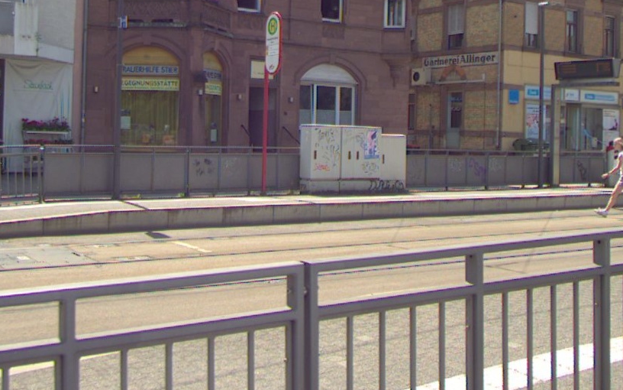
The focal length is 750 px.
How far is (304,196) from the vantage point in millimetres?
13460

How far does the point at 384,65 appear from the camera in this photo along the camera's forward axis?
99.5 ft

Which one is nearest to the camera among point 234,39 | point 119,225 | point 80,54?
point 119,225

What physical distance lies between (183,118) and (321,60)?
293 inches

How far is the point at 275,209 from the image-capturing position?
514 inches

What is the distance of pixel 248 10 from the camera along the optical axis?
26311 millimetres

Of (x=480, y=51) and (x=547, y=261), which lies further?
(x=480, y=51)

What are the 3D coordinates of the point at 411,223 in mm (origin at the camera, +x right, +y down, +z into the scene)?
(1628, 436, 12869)

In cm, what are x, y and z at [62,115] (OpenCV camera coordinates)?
(-765, -232, 2238)

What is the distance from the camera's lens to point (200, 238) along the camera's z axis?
10.2m

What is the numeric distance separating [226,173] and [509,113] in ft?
75.8

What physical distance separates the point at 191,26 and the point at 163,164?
993 centimetres

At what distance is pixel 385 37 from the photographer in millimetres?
29884

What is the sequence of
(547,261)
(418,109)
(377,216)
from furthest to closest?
1. (418,109)
2. (377,216)
3. (547,261)

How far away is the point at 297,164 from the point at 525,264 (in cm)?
726

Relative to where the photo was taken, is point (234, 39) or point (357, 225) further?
point (234, 39)

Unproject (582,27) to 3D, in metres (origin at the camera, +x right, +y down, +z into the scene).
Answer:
(13.35, -8.03, 38.19)

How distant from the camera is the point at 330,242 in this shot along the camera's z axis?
10.3 m

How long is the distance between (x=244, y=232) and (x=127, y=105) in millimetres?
14253

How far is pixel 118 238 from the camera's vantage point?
9.85m

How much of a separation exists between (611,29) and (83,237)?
119 ft

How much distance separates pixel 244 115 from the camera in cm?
2884

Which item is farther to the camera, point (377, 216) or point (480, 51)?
point (480, 51)
